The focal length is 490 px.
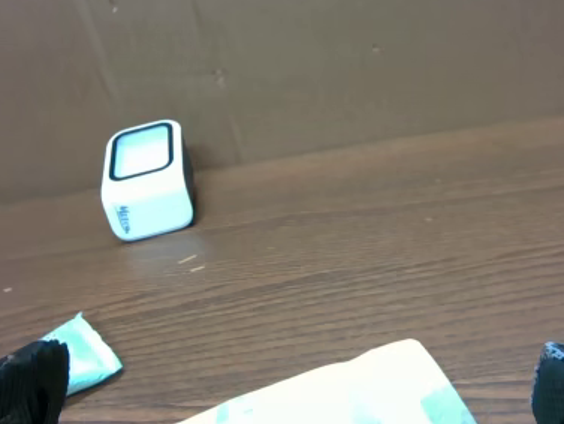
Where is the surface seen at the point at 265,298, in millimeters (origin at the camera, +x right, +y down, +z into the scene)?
(-13, 70, 399)

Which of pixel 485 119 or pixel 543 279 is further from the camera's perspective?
pixel 485 119

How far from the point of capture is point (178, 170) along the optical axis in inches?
20.38

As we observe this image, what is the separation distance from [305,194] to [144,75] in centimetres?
26.3

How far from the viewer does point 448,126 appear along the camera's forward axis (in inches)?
23.45

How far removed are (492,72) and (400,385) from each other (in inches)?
16.54

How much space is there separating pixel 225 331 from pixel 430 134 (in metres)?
0.37

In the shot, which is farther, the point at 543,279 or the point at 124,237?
the point at 124,237

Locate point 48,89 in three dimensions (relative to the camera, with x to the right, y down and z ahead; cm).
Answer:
(-30.7, -16.2, 63.9)

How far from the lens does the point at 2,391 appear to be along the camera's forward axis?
0.259 ft

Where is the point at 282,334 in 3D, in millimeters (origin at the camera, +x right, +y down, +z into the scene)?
(0, 89, 359)

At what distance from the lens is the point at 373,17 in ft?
1.78

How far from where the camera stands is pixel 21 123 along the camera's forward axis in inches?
26.42

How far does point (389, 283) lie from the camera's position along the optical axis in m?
0.38

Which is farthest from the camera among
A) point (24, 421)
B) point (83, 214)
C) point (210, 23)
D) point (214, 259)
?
point (83, 214)

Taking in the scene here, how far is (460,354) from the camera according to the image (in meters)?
0.30

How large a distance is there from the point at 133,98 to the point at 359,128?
0.29 meters

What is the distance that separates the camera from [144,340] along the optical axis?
388mm

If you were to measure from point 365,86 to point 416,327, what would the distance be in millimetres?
342

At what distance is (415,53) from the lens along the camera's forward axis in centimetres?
55.6

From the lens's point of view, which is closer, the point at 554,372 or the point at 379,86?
the point at 554,372

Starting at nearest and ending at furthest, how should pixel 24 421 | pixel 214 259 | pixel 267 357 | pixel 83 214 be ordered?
pixel 24 421 < pixel 267 357 < pixel 214 259 < pixel 83 214

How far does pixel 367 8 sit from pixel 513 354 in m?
0.40
